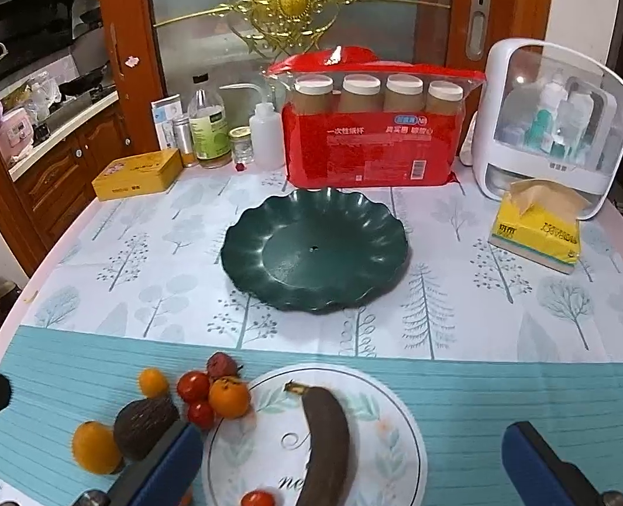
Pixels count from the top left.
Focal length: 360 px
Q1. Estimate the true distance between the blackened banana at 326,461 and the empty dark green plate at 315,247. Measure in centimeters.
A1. Roughly 28.6 cm

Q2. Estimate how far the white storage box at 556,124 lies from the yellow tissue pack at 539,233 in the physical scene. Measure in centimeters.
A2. Roughly 25.4 cm

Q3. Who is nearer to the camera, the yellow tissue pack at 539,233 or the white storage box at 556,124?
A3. The yellow tissue pack

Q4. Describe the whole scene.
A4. A dining table is covered with a cloth printed with trees and a teal striped area along the near side. Fruit and plates sit on the table, with bottles, tissues, a red package and a white case further back. A wooden door with glass and part of a kitchen are visible behind it.

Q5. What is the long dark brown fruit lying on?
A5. A white patterned plate

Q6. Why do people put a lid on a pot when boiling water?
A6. A lid keeps the heat in, so the water boils faster.

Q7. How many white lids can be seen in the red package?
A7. There are four white lids in the red package.

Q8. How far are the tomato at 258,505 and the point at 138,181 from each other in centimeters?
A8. Roughly 61.5 cm

